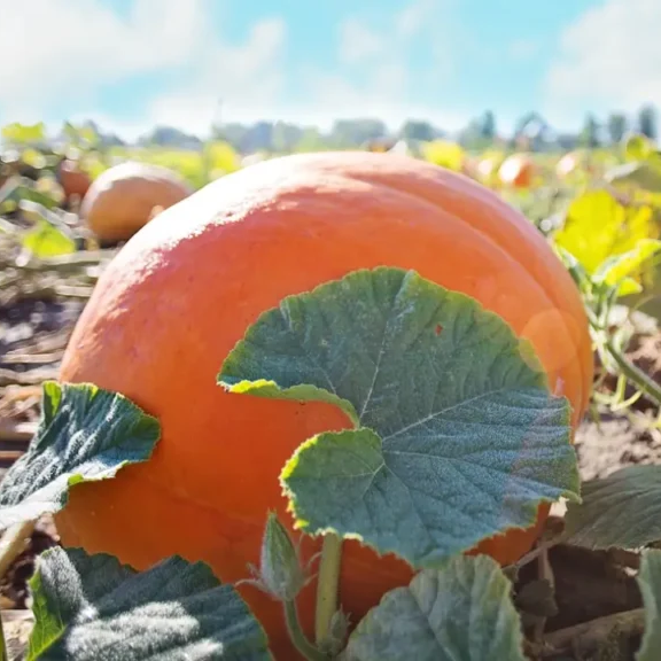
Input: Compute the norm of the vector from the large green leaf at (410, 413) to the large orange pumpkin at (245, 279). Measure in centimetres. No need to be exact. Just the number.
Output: 17
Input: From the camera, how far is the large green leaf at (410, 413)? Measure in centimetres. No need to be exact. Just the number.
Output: 58
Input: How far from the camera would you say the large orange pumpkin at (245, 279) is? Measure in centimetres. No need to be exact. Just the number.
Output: 68
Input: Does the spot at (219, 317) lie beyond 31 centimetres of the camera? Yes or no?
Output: Yes.
